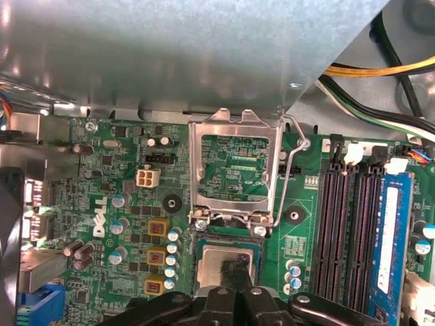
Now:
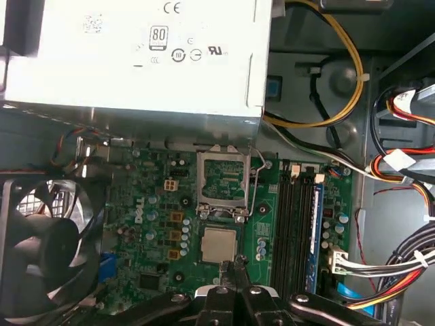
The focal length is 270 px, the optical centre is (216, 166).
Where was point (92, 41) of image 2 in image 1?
out of view
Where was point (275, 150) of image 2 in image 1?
[313, 121]
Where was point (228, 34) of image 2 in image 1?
out of view
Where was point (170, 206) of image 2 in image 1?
[148, 210]
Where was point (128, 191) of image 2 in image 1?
[82, 188]
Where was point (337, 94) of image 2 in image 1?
[414, 27]
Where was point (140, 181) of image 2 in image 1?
[99, 172]
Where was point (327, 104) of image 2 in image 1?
[397, 45]
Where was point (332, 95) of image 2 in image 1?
[406, 28]
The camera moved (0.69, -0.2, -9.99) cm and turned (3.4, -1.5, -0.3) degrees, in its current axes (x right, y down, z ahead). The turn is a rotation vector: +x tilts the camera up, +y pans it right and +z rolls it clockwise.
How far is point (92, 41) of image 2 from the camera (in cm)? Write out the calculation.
Match in image 1: out of view, so can't triangulate
Estimated depth ≈ 13.2 cm
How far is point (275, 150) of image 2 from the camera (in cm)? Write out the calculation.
Match in image 1: (313, 121)
Lens distortion: small
Corrected for the turn = (313, 121) rotated by (-3.4, 1.5, 0.3) degrees = (320, 137)
Parallax in x = 320 - 275 = 45 px
Pixels from centre = 320 - 216 = 104 px
Depth = (focal length × move right - pixels from centre × move ahead) / parallax = (270 × 0.69 - 104 × (-9.99)) / 45 = (186.3 - (-1038.96)) / 45 = 1225.26 / 45 = 27.2 cm
